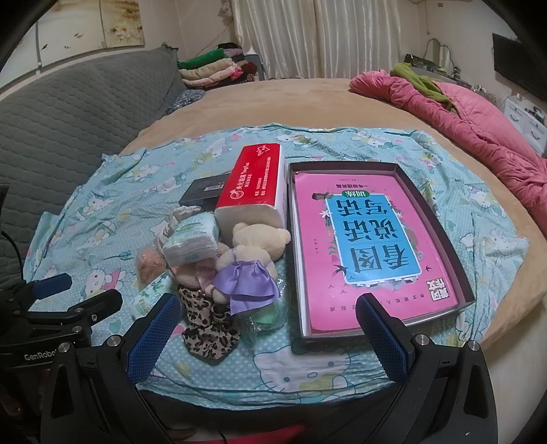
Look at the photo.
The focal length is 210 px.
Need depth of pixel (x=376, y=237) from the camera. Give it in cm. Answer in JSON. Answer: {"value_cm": 27.1}
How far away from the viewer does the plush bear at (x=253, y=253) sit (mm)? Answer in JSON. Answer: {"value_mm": 204}
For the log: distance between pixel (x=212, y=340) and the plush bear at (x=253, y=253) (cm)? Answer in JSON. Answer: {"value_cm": 10.2}
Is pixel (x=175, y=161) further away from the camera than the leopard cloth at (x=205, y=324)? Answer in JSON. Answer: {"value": true}
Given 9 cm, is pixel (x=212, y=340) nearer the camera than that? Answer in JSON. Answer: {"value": false}
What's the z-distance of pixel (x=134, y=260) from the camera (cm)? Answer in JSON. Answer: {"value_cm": 29.6}
